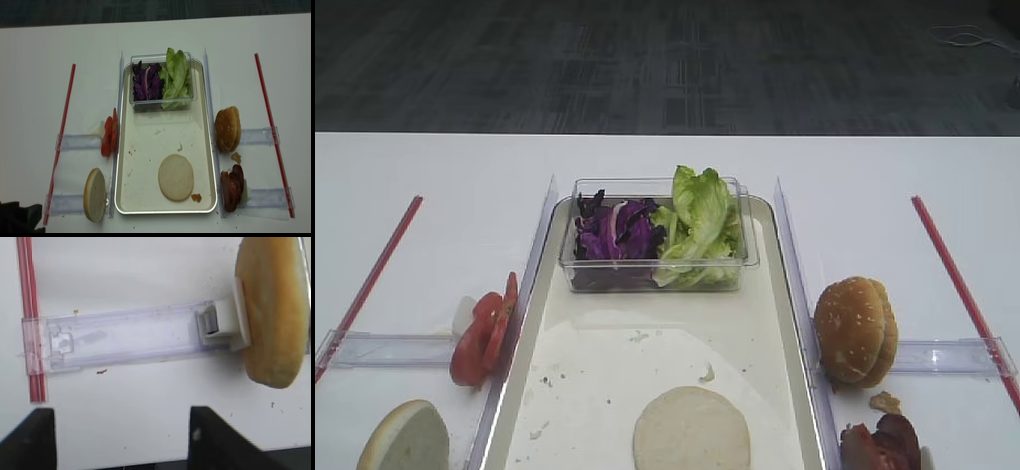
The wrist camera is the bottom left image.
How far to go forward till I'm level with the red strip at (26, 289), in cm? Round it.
18
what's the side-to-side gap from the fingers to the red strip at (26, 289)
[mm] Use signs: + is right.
-66
